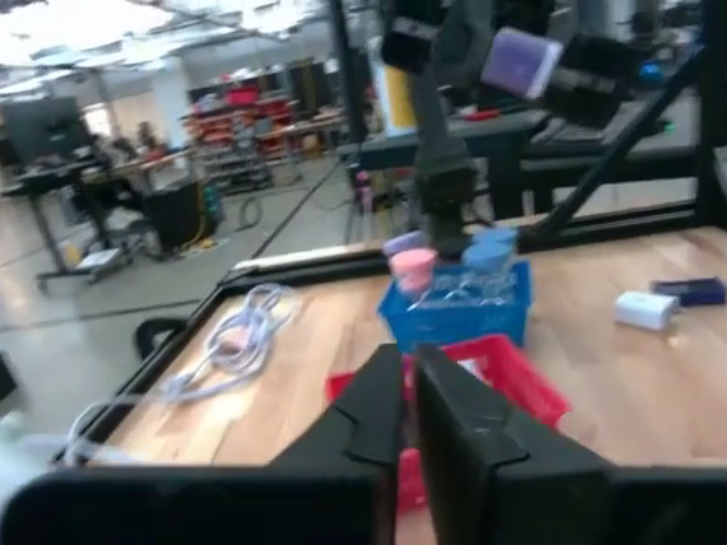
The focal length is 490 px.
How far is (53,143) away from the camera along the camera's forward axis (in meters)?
3.557

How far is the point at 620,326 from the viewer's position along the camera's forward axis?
48.0 cm

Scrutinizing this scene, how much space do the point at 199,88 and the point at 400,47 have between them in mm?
4815

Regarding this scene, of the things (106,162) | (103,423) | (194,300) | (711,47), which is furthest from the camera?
(106,162)

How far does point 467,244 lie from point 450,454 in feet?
1.412

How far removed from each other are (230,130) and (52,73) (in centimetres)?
159.9

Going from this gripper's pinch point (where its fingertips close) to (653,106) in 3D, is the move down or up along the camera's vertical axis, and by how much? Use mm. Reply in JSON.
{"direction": "up", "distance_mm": 236}

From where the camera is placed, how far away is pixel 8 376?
2485 mm

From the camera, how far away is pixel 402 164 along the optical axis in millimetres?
1079

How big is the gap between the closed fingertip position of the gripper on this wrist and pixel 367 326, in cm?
48.6

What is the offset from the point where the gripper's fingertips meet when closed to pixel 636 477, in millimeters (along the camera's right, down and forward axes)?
(10, -5, -74)

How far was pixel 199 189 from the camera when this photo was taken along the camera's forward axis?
410.4cm

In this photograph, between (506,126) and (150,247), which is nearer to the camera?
(506,126)

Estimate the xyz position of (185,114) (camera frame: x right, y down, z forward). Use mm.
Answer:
(-1700, -1511, 4682)

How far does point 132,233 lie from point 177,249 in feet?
1.806

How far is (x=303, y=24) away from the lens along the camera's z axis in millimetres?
4606

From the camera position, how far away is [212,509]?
36 mm

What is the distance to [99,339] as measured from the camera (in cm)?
285.1

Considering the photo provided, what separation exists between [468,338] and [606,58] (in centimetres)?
26.2

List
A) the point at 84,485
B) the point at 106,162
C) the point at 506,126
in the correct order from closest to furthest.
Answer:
the point at 84,485 → the point at 506,126 → the point at 106,162

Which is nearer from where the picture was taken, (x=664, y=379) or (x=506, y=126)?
(x=664, y=379)

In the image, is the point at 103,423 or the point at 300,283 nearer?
the point at 103,423

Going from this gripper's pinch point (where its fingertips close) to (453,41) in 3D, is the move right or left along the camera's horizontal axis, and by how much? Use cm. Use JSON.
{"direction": "right", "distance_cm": 5.3}

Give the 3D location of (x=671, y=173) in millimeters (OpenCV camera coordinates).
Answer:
(550, -177, 868)

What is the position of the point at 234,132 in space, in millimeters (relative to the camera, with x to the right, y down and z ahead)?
(-1268, -1370, 4806)

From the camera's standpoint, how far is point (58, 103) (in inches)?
141.34

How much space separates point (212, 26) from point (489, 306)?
487.6cm
